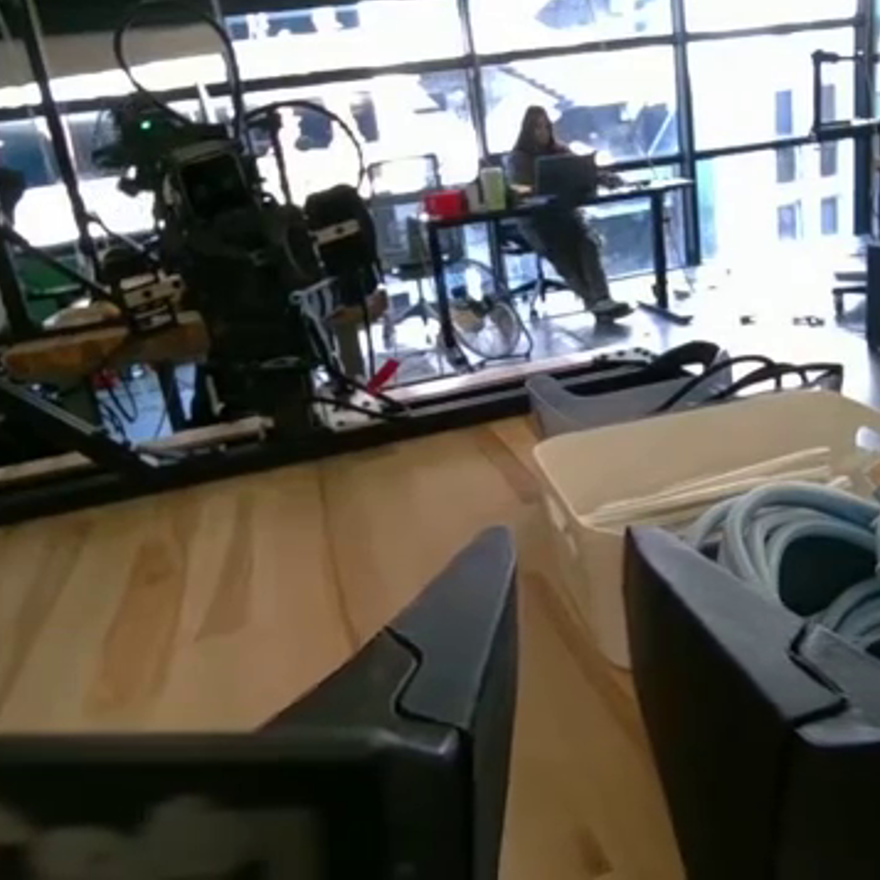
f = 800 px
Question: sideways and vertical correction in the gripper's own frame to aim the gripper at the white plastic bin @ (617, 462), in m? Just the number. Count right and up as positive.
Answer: (0.052, -0.131)

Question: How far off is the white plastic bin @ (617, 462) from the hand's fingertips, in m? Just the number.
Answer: 0.379

